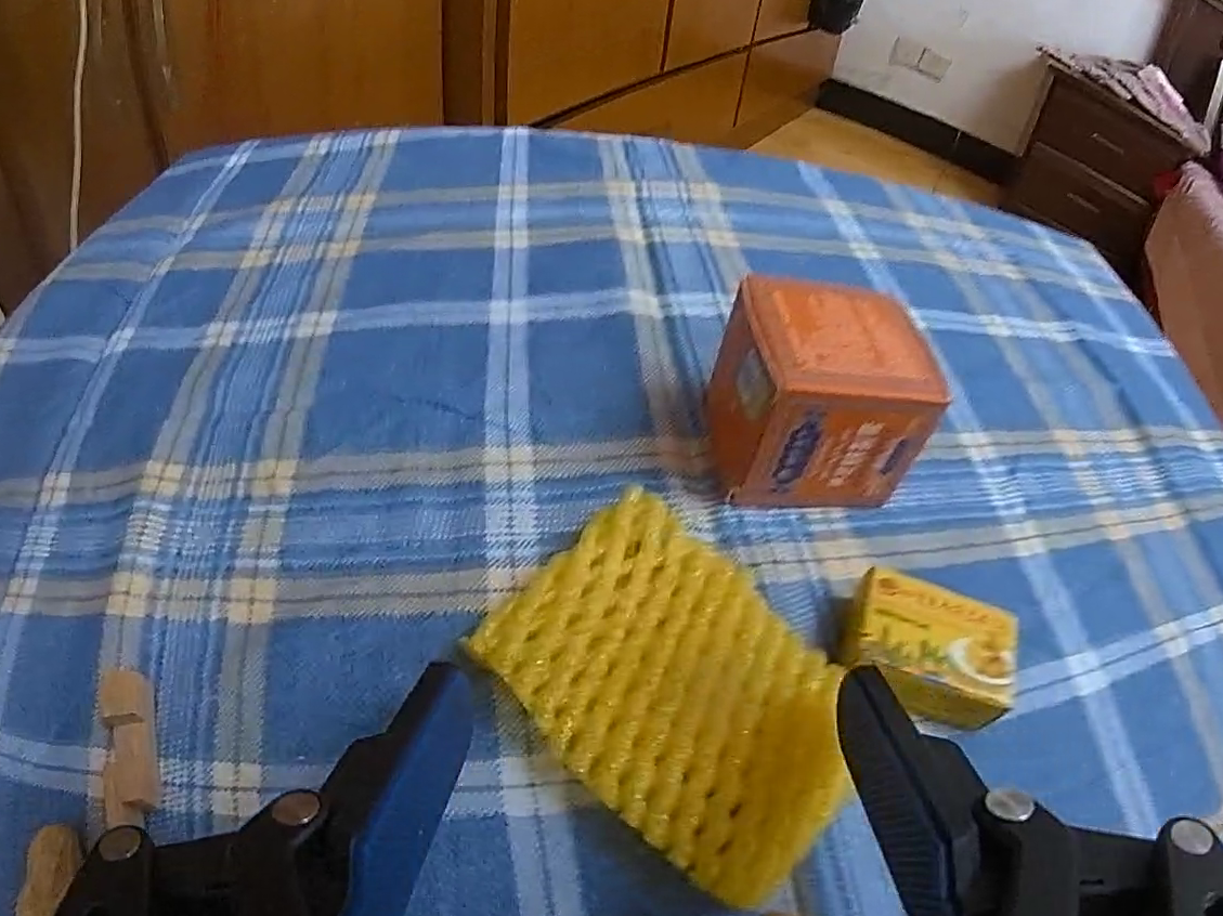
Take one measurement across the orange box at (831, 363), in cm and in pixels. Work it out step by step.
Physical size: about 5.9 cm
Endpoints: (813, 505), (841, 286)
Apparent size = sqrt((841 - 813)^2 + (505 - 286)^2) = 221 px
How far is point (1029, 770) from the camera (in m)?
0.140
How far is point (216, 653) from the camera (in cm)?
12.9
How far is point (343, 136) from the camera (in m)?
0.283
